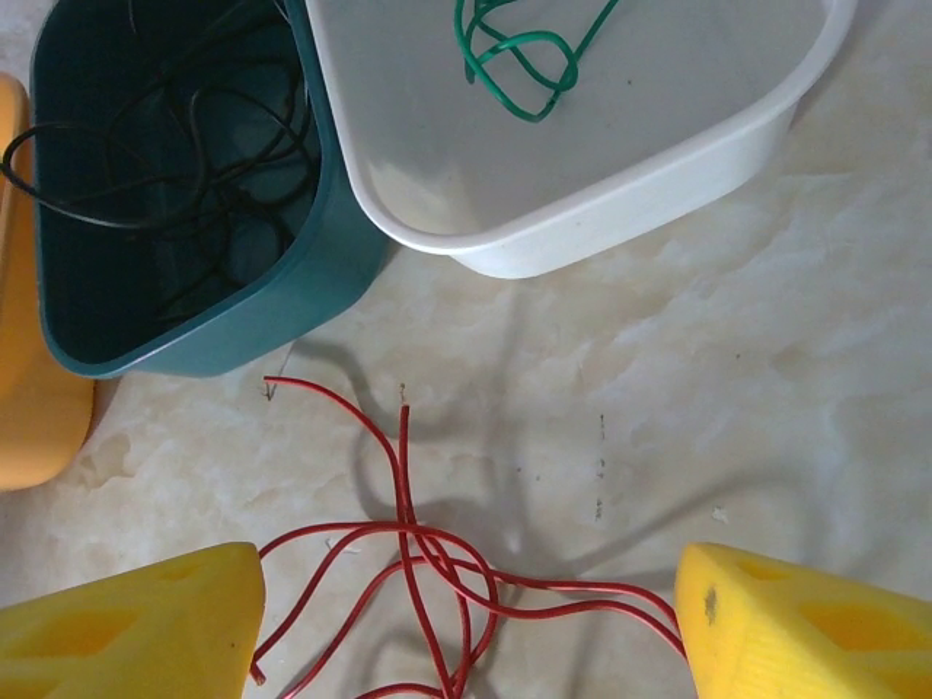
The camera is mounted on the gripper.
Should the TCP slide left or right to align with the teal bin located at (x=105, y=280)?
(a) left (b) right
Answer: a
Say the move that gets the fingers lined up with the white tray located at (x=680, y=105).
(a) 9 cm right; 6 cm up (b) 9 cm left; 6 cm up (c) 9 cm right; 6 cm down (d) 9 cm left; 6 cm down
Answer: a
Teleop check — nudging the hand 9.2 cm forward, would it still be short of the teal bin located at (x=105, y=280)?
(a) No (b) Yes
Answer: b
What's the distance to the white tray located at (x=680, y=105) from the camera position?
(a) 10 cm (b) 49 cm (c) 5 cm (d) 23 cm
Answer: d
